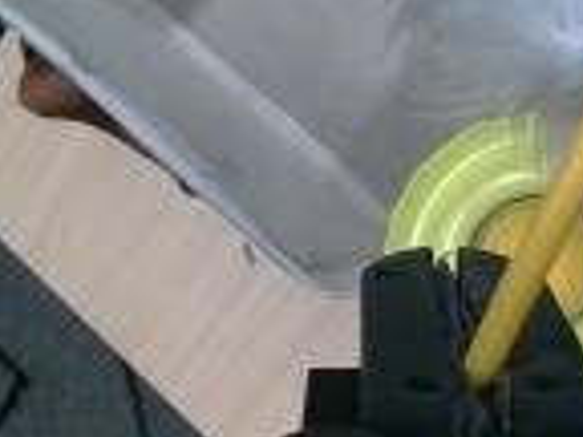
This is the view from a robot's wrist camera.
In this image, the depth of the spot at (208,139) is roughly 0.397 m.
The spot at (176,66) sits 0.481 m from the camera.
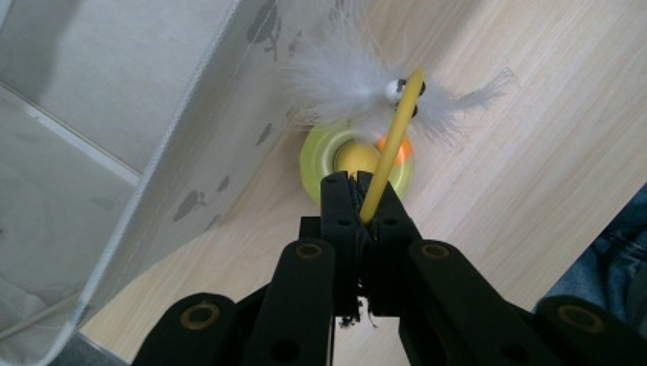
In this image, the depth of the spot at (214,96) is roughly 0.121 m.
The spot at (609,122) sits 0.284 m from the camera.
